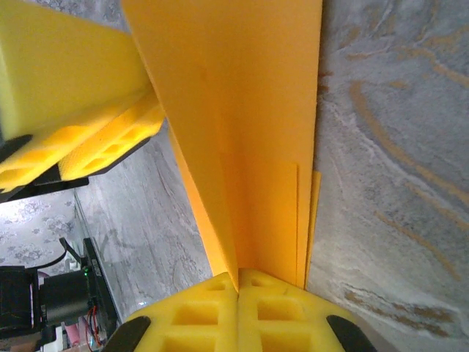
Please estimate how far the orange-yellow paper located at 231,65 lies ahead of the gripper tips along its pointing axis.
28 mm along the approach axis.
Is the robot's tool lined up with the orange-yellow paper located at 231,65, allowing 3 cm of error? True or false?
false
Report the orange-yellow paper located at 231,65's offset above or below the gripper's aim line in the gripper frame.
Shift 65 mm up.
